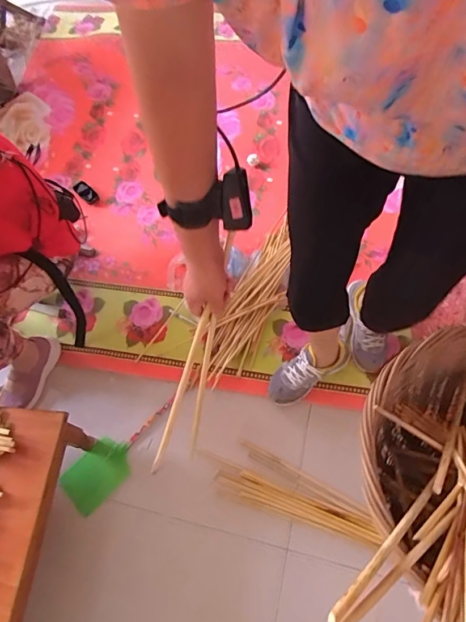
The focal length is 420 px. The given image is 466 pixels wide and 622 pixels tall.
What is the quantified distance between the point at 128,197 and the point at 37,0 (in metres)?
1.348

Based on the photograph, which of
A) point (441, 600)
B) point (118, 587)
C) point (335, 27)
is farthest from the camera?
point (118, 587)

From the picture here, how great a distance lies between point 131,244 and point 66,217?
25.7 cm

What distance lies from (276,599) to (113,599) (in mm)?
411

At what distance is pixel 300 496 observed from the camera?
40.34 inches

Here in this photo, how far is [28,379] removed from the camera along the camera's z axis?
1135mm

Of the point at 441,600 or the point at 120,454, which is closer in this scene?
the point at 441,600

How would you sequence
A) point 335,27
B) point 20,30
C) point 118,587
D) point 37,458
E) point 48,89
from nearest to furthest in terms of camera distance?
1. point 335,27
2. point 37,458
3. point 118,587
4. point 48,89
5. point 20,30

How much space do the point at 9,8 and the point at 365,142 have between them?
6.704 ft

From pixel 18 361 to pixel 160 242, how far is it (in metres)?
0.540

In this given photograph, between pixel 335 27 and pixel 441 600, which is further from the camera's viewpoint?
pixel 441 600

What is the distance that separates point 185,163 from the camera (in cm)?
43.2

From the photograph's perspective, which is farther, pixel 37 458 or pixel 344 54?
pixel 37 458

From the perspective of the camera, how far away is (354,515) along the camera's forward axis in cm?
97.8

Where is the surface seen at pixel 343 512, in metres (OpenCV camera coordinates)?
(0.261, 0.477, 0.987)

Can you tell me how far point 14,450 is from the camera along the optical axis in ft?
2.884

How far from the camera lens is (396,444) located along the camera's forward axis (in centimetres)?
71.4

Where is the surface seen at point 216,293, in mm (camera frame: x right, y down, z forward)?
(-23, -25, 573)

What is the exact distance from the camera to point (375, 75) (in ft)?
0.827

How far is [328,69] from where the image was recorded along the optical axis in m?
0.260

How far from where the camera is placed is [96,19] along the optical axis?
6.040 feet

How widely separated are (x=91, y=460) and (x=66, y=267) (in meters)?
0.502

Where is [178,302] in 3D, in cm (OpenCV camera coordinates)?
(-16.1, -2.6, 123.6)
